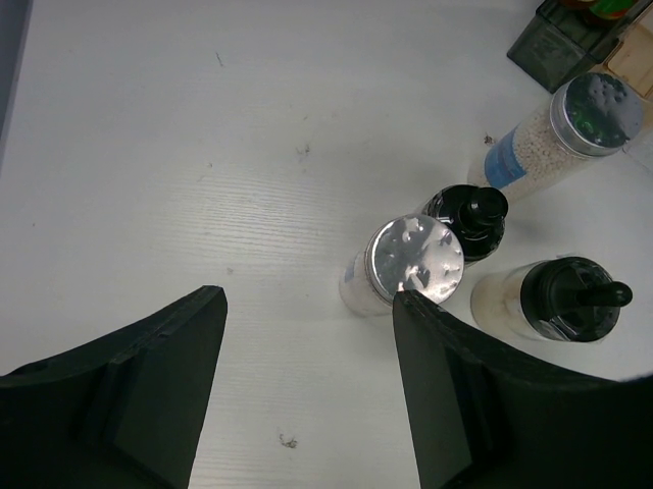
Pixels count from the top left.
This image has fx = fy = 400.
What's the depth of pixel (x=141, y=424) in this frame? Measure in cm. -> 8.0 centimetres
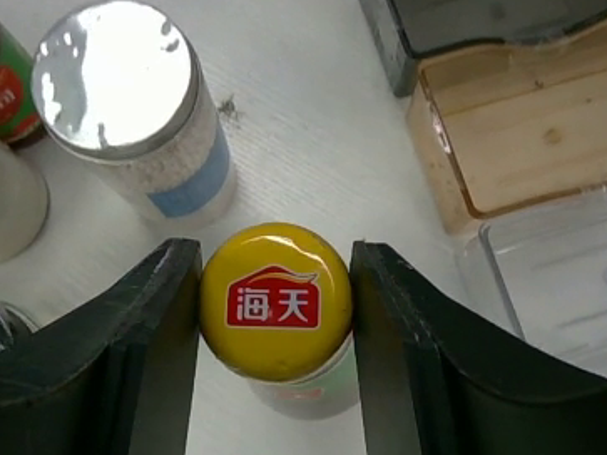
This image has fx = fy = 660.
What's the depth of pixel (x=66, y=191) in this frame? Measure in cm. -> 36.1 centimetres
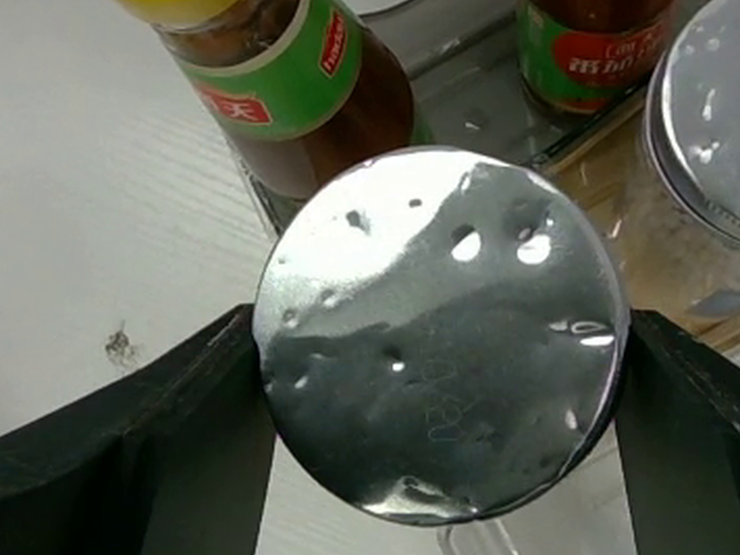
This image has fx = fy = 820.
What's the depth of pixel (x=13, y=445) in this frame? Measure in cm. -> 8.8 centimetres
